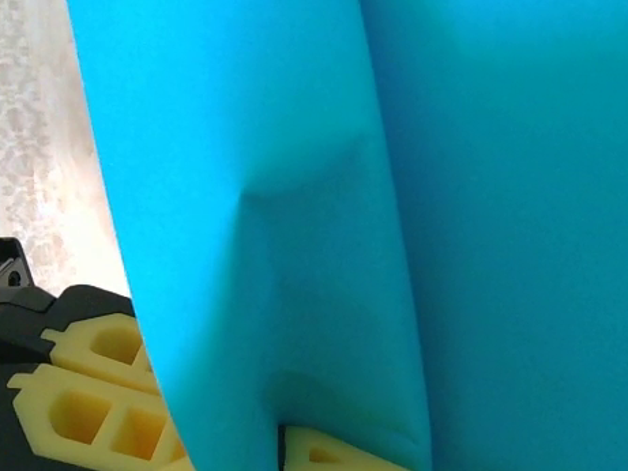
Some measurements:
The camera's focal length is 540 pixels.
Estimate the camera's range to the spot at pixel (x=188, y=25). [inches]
2.4
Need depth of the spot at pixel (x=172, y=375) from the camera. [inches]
2.5
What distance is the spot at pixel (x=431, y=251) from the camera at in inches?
3.0
